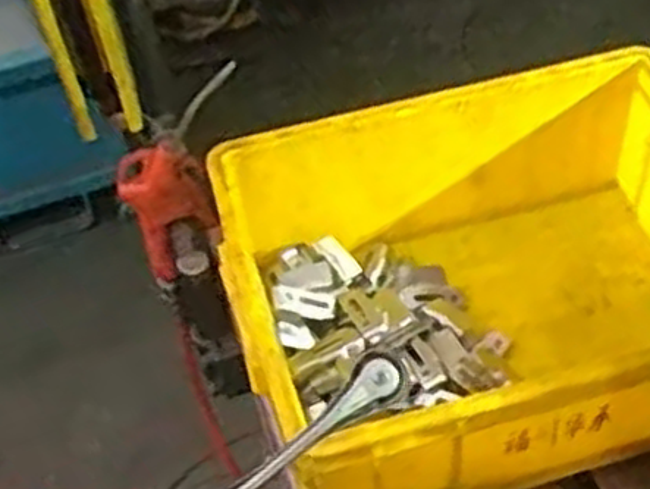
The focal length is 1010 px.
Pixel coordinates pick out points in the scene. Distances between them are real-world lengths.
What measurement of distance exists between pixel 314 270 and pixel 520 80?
0.664 ft

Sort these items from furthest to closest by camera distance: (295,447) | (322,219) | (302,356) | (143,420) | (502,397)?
(143,420) > (322,219) > (302,356) > (502,397) > (295,447)

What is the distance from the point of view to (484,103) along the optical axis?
73.2 cm

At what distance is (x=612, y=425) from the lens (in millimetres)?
640

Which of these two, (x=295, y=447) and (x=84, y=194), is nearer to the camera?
(x=295, y=447)

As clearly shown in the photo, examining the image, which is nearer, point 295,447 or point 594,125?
point 295,447

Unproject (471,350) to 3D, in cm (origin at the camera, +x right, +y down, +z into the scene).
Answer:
(10.3, 7.4, 70.5)

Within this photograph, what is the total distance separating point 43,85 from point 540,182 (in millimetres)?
1410

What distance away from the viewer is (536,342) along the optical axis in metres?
0.734

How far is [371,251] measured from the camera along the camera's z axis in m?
0.800

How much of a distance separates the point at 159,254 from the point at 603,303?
0.374 m

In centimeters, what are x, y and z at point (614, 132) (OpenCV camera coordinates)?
(22.4, -8.6, 78.3)

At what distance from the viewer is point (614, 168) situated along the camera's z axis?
809 mm

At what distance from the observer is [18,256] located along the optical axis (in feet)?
7.209

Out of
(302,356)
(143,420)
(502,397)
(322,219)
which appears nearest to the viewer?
(502,397)

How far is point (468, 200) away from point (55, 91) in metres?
1.388

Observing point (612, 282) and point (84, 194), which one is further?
point (84, 194)

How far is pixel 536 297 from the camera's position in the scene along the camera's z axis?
75.9cm

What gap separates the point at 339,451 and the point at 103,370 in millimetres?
1631

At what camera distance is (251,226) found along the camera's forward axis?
74.7 cm

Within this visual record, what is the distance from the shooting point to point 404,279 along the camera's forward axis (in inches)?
29.74

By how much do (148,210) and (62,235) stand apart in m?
1.414

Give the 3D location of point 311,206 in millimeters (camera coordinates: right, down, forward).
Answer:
(-9, -28, 754)
